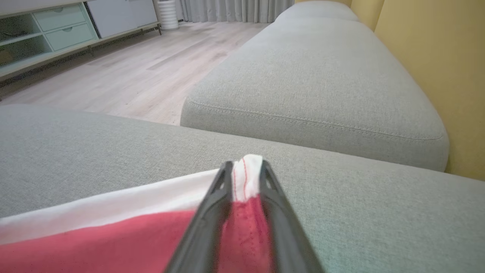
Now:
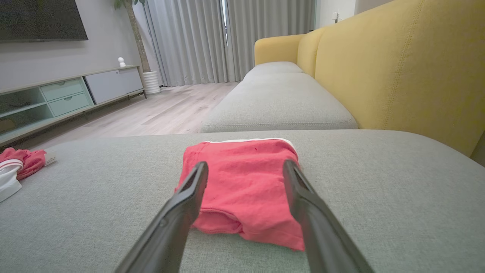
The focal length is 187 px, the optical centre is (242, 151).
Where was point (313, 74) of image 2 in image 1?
[373, 26]
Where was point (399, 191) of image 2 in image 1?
out of view
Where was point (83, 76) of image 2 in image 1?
[85, 1]
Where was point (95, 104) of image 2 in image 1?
[100, 39]
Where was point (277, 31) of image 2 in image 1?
out of view
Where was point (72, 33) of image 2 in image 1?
out of view
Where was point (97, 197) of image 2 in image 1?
out of view
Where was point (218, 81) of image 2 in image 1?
[246, 20]
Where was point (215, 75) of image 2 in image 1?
[244, 12]
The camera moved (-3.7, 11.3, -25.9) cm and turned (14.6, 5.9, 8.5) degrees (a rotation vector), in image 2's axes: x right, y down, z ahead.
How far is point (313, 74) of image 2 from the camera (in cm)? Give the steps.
Same point in image 1: (373, 26)
Lens distortion: too large to triangulate
Estimated depth ≈ 150.3 cm
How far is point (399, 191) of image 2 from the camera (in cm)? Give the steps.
Same point in image 1: out of view, so can't triangulate
Estimated depth ≈ 24.0 cm
